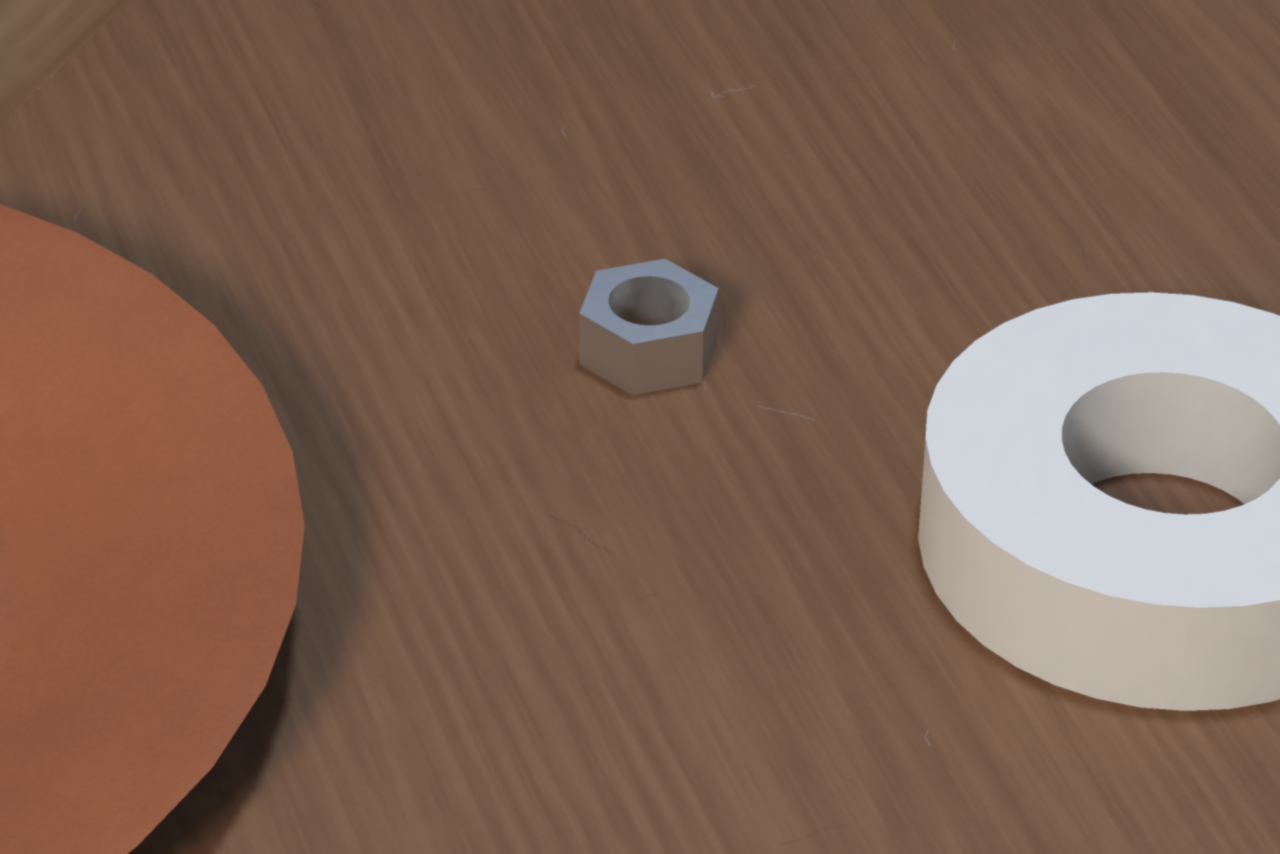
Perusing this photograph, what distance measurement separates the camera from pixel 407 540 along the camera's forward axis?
0.527 meters

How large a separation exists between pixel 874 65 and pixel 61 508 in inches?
6.99

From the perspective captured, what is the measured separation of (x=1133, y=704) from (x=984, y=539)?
3.1 cm

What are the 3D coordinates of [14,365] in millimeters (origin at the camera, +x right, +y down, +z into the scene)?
(-93, -9, 541)

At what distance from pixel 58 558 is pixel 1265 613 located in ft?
0.551

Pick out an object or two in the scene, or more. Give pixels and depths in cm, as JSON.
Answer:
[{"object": "nut", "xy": [648, 326], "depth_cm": 55.0}]

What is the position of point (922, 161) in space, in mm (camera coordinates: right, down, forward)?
(47, -44, 603)

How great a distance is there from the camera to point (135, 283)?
0.547 metres

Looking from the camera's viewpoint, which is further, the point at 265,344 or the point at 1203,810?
the point at 265,344

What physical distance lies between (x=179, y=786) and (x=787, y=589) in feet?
0.327

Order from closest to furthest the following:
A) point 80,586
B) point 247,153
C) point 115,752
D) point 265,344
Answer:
point 115,752 → point 80,586 → point 265,344 → point 247,153

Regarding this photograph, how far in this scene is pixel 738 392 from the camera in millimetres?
554

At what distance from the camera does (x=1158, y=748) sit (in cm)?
49.5

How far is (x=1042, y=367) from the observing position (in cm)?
52.9

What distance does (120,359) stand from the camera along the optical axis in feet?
1.763

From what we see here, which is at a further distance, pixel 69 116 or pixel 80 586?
pixel 69 116

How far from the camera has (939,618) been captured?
0.515 metres

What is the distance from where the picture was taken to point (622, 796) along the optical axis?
1.597 feet
